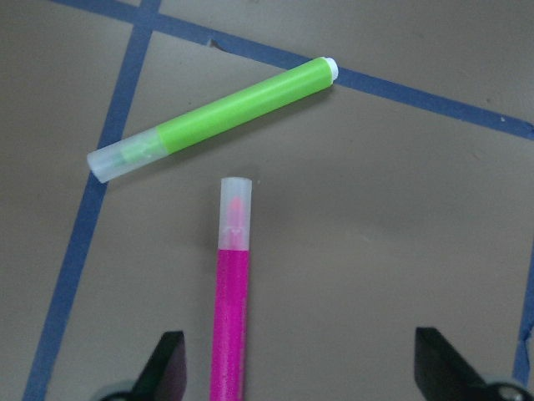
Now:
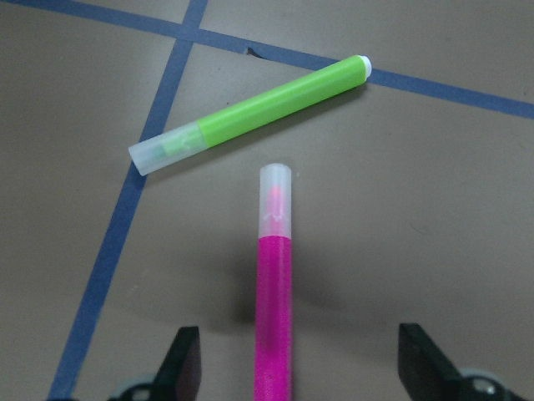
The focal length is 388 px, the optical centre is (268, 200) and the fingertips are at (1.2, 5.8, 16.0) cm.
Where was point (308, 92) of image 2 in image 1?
[272, 99]
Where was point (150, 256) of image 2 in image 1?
[114, 261]
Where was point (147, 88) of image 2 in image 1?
[104, 83]
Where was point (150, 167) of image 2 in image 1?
[110, 175]
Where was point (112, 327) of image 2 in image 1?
[81, 328]
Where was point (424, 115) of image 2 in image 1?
[387, 122]
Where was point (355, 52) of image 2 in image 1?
[323, 47]
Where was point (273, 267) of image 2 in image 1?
[230, 279]
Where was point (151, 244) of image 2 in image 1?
[115, 250]
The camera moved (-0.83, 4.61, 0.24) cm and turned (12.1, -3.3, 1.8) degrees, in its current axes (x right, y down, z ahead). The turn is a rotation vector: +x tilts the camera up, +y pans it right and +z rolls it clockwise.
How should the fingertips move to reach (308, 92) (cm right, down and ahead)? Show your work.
In image 1: (272, 99)
Lens distortion: small
Corrected for the turn = (272, 99) rotated by (-12.1, 3.3, -1.8) degrees = (292, 183)
Disparity in y = 183 − 92 = 91 px
Pixels from centre = 183 − 200 = -17 px
Depth = (focal length × move down − pixels from centre × move ahead) ÷ disparity = (388 × 4.61 − (-17) × 0.24) ÷ 91 = (1788.68 − (-4.08)) ÷ 91 = 1792.76 ÷ 91 = 19.7 cm
Right of the camera = (x − centre x) × depth ÷ focal length = (308 − 268) × 19.7 ÷ 388 = 2.0 cm
Down from the camera = (y − centre y) × depth ÷ focal length = (92 − 200) × 19.7 ÷ 388 = -5.5 cm
From the fingertips = (right, down, depth) − fingertips = (2.0, -5.5, 19.7) − (1.2, 5.8, 16.0) = (0.8, -11.3, 3.7) cm
Between the fingers? no
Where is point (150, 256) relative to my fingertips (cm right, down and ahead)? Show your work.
In image 1: (114, 261)
Lens distortion: small
Corrected for the turn = (114, 261) rotated by (-12.1, 3.3, -1.8) degrees = (135, 352)
Disparity in y = 352 − 256 = 96 px
Pixels from centre = 352 − 200 = 152 px
Depth = (focal length × move down − pixels from centre × move ahead) ÷ disparity = (388 × 4.61 − 152 × 0.24) ÷ 96 = (1788.68 − 36.48) ÷ 96 = 1752.2 ÷ 96 = 18.3 cm
Right of the camera = (x − centre x) × depth ÷ focal length = (150 − 268) × 18.3 ÷ 388 = -5.6 cm
Down from the camera = (y − centre y) × depth ÷ focal length = (256 − 200) × 18.3 ÷ 388 = 2.6 cm
From the fingertips = (right, down, depth) − fingertips = (-5.6, 2.6, 18.3) − (1.2, 5.8, 16.0) = (-6.8, -3.2, 2.3) cm
Between the fingers? no
